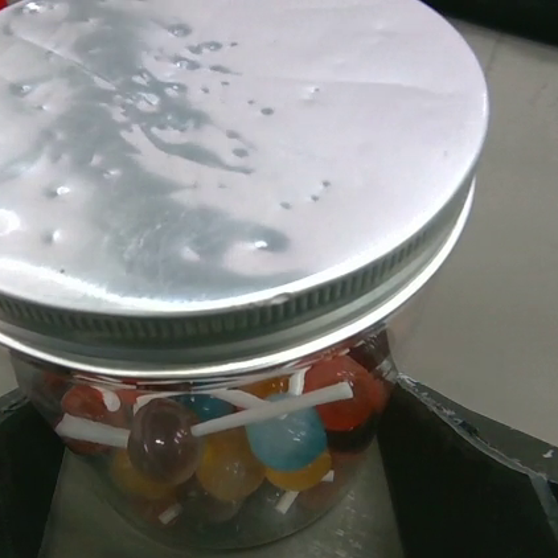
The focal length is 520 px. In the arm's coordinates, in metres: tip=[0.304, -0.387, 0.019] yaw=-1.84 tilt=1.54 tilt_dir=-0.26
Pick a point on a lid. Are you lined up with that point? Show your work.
Lid: at (152, 185)
Where the gripper would land if it went straight down: (220, 381)
Offset right in the picture ≈ 0.002 m
Offset up in the picture ≈ -0.026 m (measured parallel to the ground, though from here the point appears above the landing spot)
Picture right, in the arm's axes = (cos(yaw), sin(yaw)) = (cos(-1.84), sin(-1.84)) = (-0.266, -0.964)
Picture up, in the arm's axes = (-sin(yaw), cos(yaw)) = (0.964, -0.266)
Move = offset right × picture right + offset up × picture up = 0.002 × (-0.266, -0.964) + (-0.026) × (0.964, -0.266) = (-0.026, 0.005) m
Target = tip + move = (0.304, -0.387) + (-0.026, 0.005) = (0.278, -0.382) m
Length of the move = √((-0.026)² + 0.005²) = 0.026 m
Lined up (within 0.02 m)? 0.026 ≥ 0.02, so no
